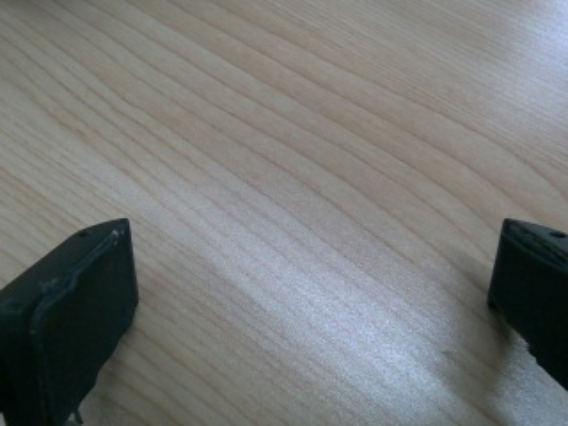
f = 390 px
Out of the spot at 233,98 and the spot at 109,238, which one is the farther away?
Answer:
The spot at 233,98
The spot at 519,283 vs the spot at 494,238, which is nearer the lens?
Answer:
The spot at 519,283
How distant is the spot at 465,165 from the spot at 519,283?
Answer:
0.050 meters
How far does the spot at 437,391 lie from the point of view of this shot?
Answer:
0.090 meters
How long would a straight line from the spot at 93,205 to the spot at 494,238 be?
Answer:
0.114 meters
